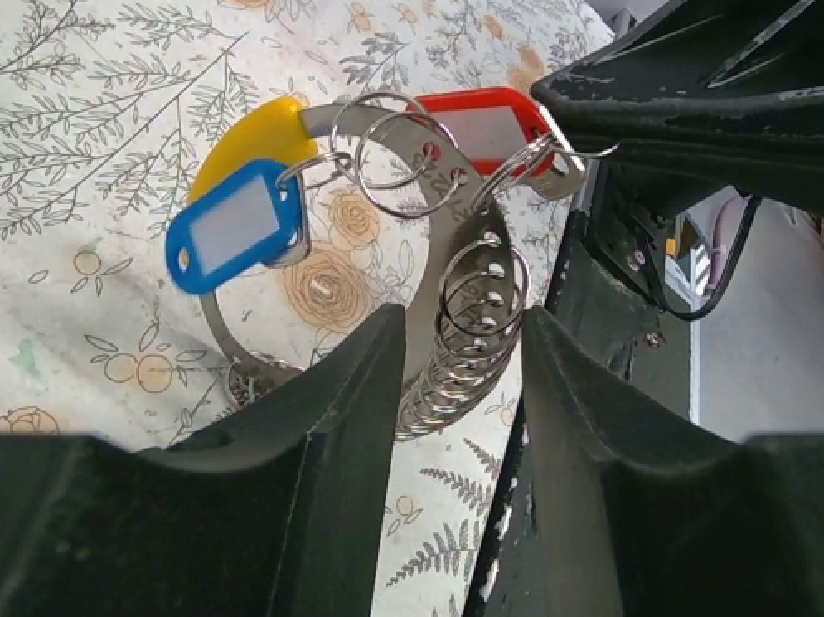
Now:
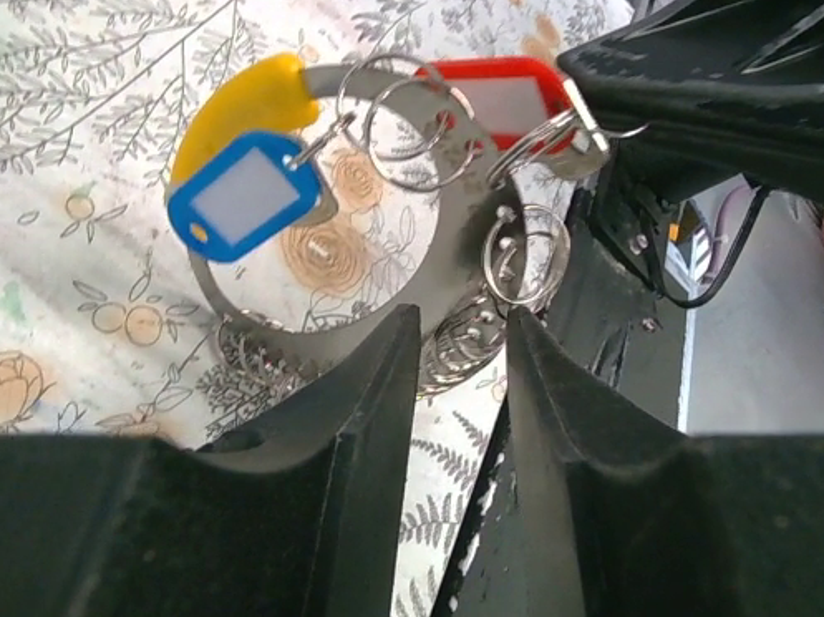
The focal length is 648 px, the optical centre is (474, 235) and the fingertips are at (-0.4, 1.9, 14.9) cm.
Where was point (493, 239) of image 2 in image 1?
[482, 265]
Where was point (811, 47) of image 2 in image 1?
[771, 58]
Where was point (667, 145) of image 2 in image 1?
[644, 161]
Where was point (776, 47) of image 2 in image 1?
[737, 61]
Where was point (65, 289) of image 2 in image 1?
[77, 343]
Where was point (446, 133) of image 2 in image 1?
[433, 163]
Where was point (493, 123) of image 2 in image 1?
[475, 151]
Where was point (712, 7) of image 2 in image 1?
[674, 28]
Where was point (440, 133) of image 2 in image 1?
[426, 163]
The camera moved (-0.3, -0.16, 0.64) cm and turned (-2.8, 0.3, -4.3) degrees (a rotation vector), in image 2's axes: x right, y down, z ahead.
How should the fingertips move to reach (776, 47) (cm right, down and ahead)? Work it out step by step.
In image 1: (737, 61)
Lens distortion: small
Without the rotation = (737, 61) rotated by (2.8, -0.3, 4.3) degrees = (750, 47)
Shift in x = 750 - 776 = -26 px
Pixels from centre = 750 - 474 = 276 px
Depth = (focal length * move right - pixels from centre * move ahead) / shift = (648 * (-0.3) - 276 * 0.64) / (-26) = (-194.4 - 176.64) / (-26) = -371.04 / (-26) = 14.3 cm
Right of the camera = (x - centre x) * depth / focal length = (776 - 474) * 14.3 / 648 = 6.7 cm
Down from the camera = (y - centre y) * depth / focal length = (47 - 235) * 14.3 / 648 = -4.1 cm
Offset = (right, down, depth) - fingertips = (6.7, -4.1, 14.3) - (-0.4, 1.9, 14.9) = (7.1, -6.0, -0.6) cm
Between the fingers? no
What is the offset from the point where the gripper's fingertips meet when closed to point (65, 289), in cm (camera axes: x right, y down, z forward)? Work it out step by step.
In image 1: (77, 343)
Lens distortion: small
Without the rotation = (77, 343) rotated by (2.8, -0.3, 4.3) degrees = (69, 281)
Shift in y = 281 - 289 = -8 px, too small to triangulate
Depth by eye ~ 18.6 cm
Right of the camera ~ -11.9 cm
Down from the camera ~ 1.6 cm
Offset = (right, down, depth) - fingertips = (-11.9, 1.6, 18.6) - (-0.4, 1.9, 14.9) = (-11.5, -0.3, 3.7) cm
Between the fingers? no
